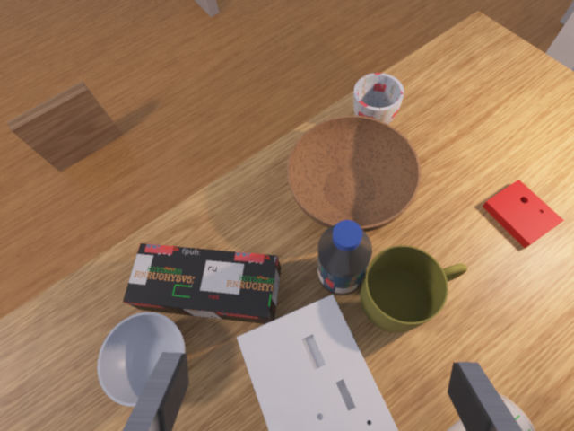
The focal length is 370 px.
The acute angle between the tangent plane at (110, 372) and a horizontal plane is 66 deg.
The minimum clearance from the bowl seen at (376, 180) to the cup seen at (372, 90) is 1.5 cm.
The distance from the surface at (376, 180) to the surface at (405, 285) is 16.4 cm.
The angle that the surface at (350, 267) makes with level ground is 59 deg.
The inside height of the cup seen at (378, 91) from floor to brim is 6.0 cm.
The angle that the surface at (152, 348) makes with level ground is 0 deg.
